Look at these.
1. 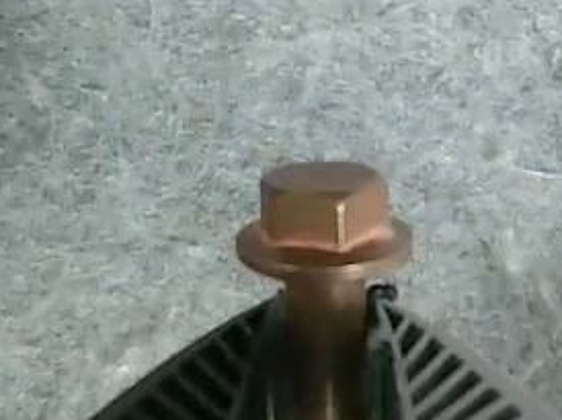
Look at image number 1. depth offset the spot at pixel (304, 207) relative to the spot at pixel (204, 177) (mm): -137
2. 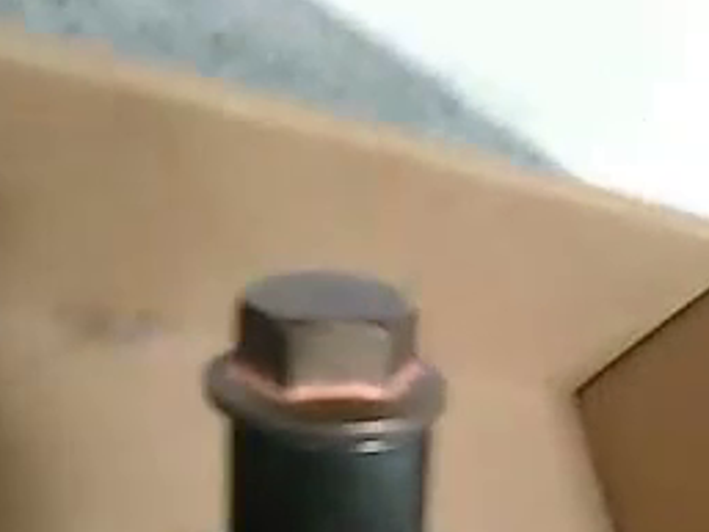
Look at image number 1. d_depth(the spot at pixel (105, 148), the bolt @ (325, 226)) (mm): 133
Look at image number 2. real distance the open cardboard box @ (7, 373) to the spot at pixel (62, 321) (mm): 14
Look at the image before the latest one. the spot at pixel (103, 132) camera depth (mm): 254
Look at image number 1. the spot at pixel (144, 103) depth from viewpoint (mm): 258
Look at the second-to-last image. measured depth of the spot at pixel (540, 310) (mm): 269
